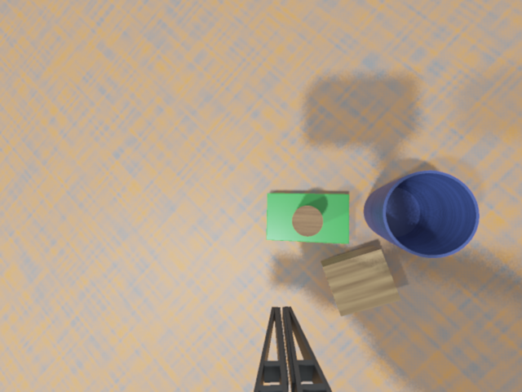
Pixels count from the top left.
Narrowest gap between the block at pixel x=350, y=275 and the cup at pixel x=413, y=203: 0.3 inches
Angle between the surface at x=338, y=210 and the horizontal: 0 degrees
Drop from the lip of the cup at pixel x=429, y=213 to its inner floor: 1.9 inches
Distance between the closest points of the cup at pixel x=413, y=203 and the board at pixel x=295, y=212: 0.5 inches
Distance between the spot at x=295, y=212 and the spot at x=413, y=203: 3.9 inches
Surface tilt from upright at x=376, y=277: 90 degrees
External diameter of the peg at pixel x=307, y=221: 0.7 inches
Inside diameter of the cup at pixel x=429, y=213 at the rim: 1.7 inches
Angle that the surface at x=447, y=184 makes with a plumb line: 3 degrees
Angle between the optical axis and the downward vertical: 10 degrees
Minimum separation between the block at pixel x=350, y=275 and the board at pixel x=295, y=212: 0.3 inches
